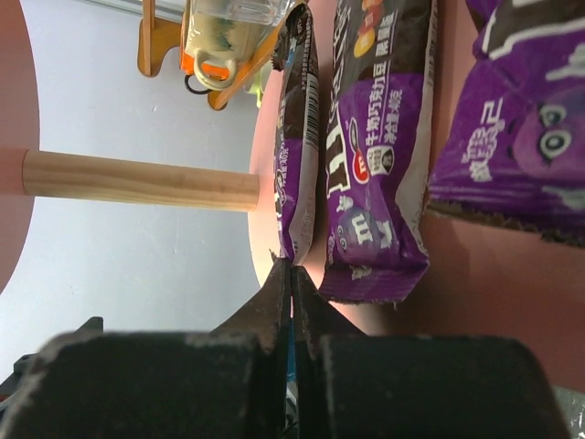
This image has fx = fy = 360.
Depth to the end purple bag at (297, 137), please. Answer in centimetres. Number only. 15.2
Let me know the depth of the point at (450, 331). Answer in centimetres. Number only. 9.5
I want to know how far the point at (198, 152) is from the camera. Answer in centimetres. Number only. 75.9
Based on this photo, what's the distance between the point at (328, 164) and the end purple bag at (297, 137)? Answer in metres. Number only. 0.028
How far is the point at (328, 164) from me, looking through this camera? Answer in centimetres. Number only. 13.0
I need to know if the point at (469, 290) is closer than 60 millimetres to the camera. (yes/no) No.
